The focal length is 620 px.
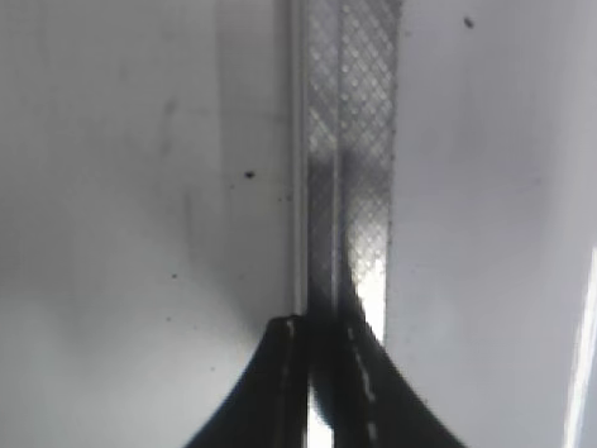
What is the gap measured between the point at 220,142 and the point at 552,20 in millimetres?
57

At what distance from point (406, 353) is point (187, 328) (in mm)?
41

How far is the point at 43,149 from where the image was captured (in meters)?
0.100

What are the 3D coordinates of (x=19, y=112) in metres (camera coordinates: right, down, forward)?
(-0.044, -0.018, 0.098)

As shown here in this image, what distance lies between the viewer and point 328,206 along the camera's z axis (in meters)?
0.102

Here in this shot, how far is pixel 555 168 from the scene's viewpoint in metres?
0.108

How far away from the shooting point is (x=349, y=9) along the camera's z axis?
0.305ft

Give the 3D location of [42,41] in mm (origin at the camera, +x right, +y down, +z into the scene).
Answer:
(-39, -28, 95)

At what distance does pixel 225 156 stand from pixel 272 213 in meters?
0.012

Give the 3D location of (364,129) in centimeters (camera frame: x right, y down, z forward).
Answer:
(1.1, -1.5, 9.9)

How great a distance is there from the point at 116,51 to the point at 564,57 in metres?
0.072

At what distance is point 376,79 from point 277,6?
0.062 feet

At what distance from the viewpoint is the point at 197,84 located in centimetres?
9.4

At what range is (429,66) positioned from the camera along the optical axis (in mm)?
98

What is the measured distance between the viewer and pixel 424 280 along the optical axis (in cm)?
11.2

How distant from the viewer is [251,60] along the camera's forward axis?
9.4 cm

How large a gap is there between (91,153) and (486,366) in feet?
0.268

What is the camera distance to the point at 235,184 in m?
0.100
